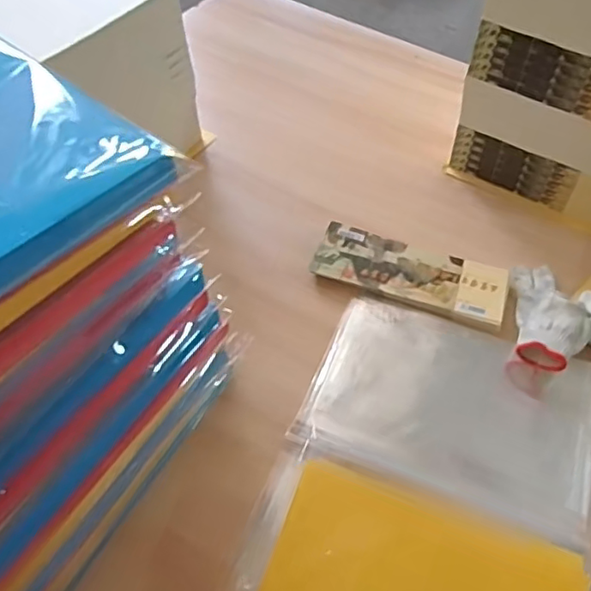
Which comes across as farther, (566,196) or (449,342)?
(566,196)

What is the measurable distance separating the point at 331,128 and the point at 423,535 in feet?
2.643

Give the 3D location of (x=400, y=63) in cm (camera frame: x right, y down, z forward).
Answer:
(20.5, -45.1, 114.8)

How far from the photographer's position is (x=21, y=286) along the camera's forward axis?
34.6 cm

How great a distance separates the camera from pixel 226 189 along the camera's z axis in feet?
2.914

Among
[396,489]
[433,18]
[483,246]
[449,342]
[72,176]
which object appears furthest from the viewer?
[433,18]

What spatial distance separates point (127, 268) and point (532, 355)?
19.67 inches

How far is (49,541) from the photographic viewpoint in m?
0.494

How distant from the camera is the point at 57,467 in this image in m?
0.480

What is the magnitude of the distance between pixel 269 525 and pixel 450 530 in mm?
180

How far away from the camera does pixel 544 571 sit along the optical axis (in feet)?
1.659

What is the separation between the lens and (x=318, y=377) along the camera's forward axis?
0.701m

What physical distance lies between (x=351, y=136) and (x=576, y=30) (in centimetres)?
45.7

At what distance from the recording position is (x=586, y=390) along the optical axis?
69.8cm

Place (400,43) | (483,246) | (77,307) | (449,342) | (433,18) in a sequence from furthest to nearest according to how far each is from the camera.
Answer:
1. (433,18)
2. (400,43)
3. (483,246)
4. (449,342)
5. (77,307)

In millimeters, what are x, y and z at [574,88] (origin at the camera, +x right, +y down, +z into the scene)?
(372, -276, 771)

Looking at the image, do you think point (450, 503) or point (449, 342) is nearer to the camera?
point (450, 503)

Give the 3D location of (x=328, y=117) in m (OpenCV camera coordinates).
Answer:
(0.068, -0.352, 1.177)

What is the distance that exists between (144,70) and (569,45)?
55.1 centimetres

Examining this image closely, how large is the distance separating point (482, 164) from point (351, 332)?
0.381m

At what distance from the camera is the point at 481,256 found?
0.856m

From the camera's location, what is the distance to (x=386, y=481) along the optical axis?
22.01 inches

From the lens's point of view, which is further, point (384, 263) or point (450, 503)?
point (384, 263)
